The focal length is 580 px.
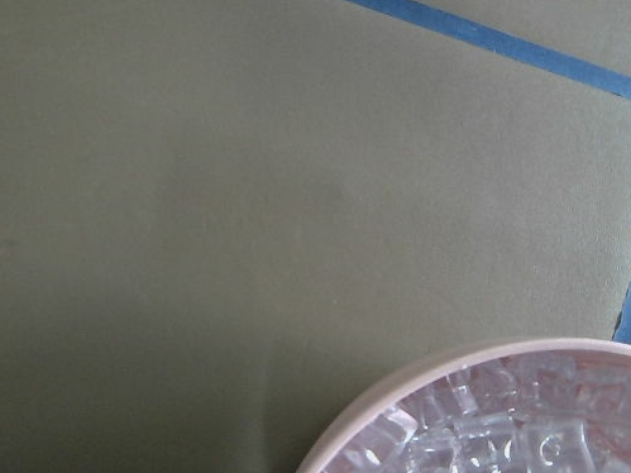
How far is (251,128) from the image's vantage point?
0.274 metres

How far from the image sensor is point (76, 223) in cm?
27.2

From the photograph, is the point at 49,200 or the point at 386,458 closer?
the point at 386,458

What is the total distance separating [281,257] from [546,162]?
13.8 cm

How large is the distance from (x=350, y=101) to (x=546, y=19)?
104 millimetres

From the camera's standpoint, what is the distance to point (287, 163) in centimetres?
27.6

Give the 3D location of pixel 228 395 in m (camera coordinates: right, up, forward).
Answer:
(-0.041, -0.075, 0.279)

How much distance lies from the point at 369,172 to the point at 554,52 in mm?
108

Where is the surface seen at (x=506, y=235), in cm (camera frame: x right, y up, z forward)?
(9.4, 0.0, 28.3)

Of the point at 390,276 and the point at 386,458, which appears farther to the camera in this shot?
the point at 390,276

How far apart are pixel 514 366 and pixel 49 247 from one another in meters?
0.211

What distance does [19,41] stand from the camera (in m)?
0.267

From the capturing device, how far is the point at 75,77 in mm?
269

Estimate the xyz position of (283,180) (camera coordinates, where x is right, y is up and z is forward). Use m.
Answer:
(-0.015, 0.026, 0.276)

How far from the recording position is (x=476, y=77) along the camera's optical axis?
0.279 meters

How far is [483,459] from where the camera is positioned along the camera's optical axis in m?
0.225

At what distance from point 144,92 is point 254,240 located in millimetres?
84

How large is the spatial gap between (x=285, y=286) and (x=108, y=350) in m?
0.087

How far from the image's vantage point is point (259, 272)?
277mm

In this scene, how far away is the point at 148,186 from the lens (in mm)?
273

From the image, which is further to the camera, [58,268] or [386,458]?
[58,268]
